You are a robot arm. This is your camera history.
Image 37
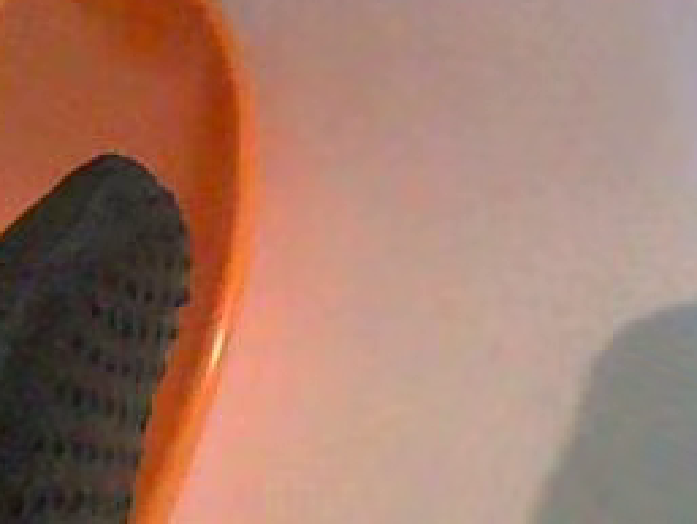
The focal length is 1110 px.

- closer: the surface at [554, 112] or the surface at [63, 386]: The surface at [63, 386]
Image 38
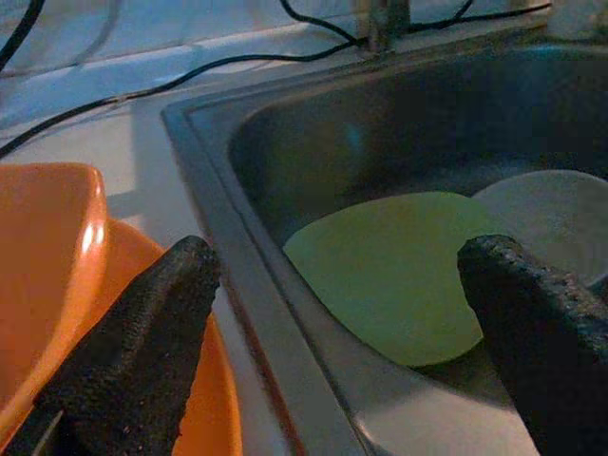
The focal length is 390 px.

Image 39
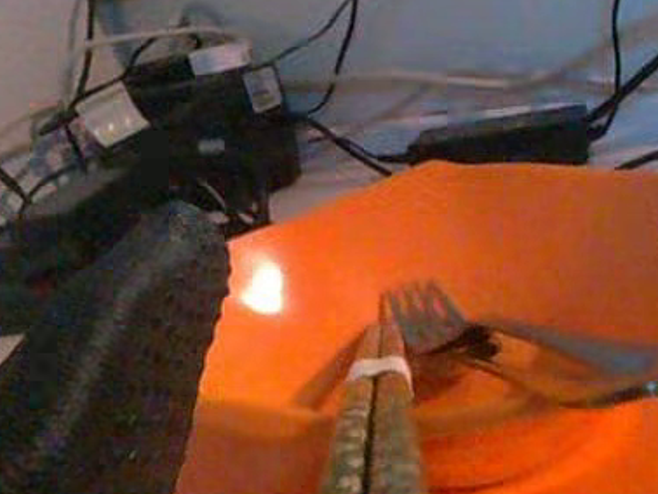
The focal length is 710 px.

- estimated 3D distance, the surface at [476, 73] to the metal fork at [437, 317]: 0.323 m
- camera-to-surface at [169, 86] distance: 0.580 m
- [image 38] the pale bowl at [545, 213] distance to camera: 0.382 m
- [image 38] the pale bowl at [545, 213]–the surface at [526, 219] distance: 0.018 m
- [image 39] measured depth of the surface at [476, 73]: 0.530 m
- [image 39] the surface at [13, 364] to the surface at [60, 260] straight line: 0.356 m
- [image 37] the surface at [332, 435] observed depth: 0.144 m
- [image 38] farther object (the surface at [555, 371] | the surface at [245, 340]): The surface at [245, 340]
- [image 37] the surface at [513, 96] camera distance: 0.168 m
